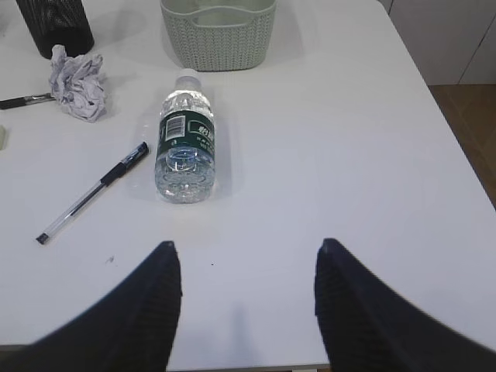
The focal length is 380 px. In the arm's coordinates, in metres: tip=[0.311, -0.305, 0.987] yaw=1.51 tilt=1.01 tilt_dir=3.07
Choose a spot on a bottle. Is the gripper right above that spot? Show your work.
Bottle: pixel (184, 166)
Spot straight below the gripper: (235, 355)
Gap right in the image ≈ -0.050 m
Gap up in the image ≈ 0.160 m
Image right, in the arm's axes = (cos(yaw), sin(yaw)) = (cos(1.51), sin(1.51)) = (0.061, 0.998)
Image up, in the arm's axes = (-sin(yaw), cos(yaw)) = (-0.998, 0.061)
Move = gap right × image right + gap up × image up = -0.050 × (0.061, 0.998) + 0.160 × (-0.998, 0.061) = (-0.163, -0.040) m
New position = tip + move = (0.311, -0.305) + (-0.163, -0.040) = (0.148, -0.345) m
Distance to move = √((-0.163)² + (-0.040)²) = 0.168 m
Lined up (within 0.02 m)? 0.168 ≥ 0.02, so no
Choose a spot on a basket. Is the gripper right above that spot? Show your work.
Basket: pixel (218, 35)
Spot straight below the gripper: (235, 355)
Gap right in the image ≈ -0.023 m
Gap up in the image ≈ 0.366 m
Image right, in the arm's axes = (cos(yaw), sin(yaw)) = (cos(1.51), sin(1.51)) = (0.061, 0.998)
Image up, in the arm's axes = (-sin(yaw), cos(yaw)) = (-0.998, 0.061)
Move = gap right × image right + gap up × image up = -0.023 × (0.061, 0.998) + 0.366 × (-0.998, 0.061) = (-0.367, -0.001) m
New position = tip + move = (0.311, -0.305) + (-0.367, -0.001) = (-0.056, -0.306) m
Distance to move = √((-0.367)² + (-0.001)²) = 0.367 m
Lined up (within 0.02 m)? 0.367 ≥ 0.02, so no
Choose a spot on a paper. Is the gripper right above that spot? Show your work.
Paper: pixel (74, 83)
Spot straight below the gripper: (235, 355)
Gap right in the image ≈ -0.197 m
Gap up in the image ≈ 0.305 m
Image right, in the arm's axes = (cos(yaw), sin(yaw)) = (cos(1.51), sin(1.51)) = (0.061, 0.998)
Image up, in the arm's axes = (-sin(yaw), cos(yaw)) = (-0.998, 0.061)
Move = gap right × image right + gap up × image up = -0.197 × (0.061, 0.998) + 0.305 × (-0.998, 0.061) = (-0.316, -0.178) m
New position = tip + move = (0.311, -0.305) + (-0.316, -0.178) = (-0.005, -0.483) m
Distance to move = √((-0.316)² + (-0.178)²) = 0.363 m
Lined up (within 0.02 m)? 0.363 ≥ 0.02, so no
